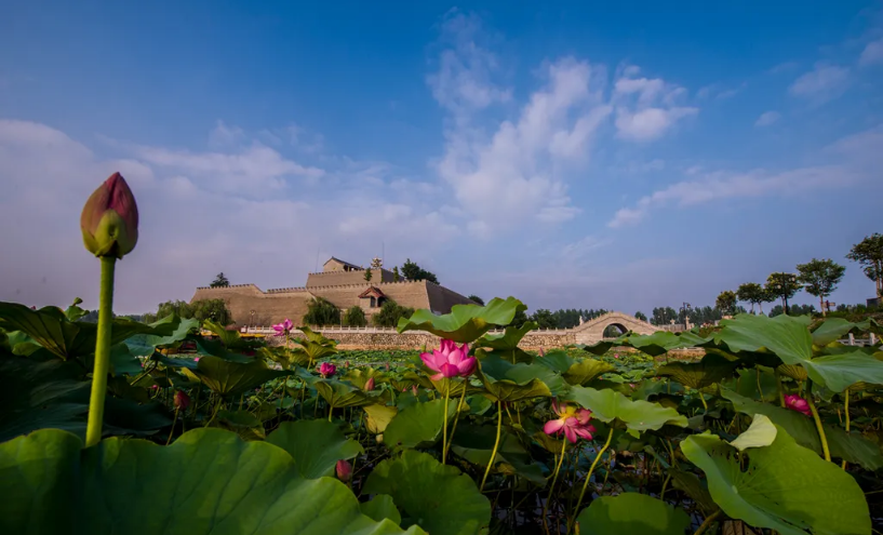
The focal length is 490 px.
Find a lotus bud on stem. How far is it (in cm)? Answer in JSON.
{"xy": [108, 246], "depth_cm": 59.6}
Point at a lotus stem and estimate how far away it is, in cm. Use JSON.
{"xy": [101, 353], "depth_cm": 57.0}
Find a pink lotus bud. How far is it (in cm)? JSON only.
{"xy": [110, 219], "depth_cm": 59.2}
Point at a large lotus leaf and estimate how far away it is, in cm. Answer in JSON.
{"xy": [810, 432], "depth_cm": 124.7}
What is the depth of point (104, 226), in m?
0.591
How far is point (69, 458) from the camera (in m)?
0.573
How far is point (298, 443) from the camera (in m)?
1.210
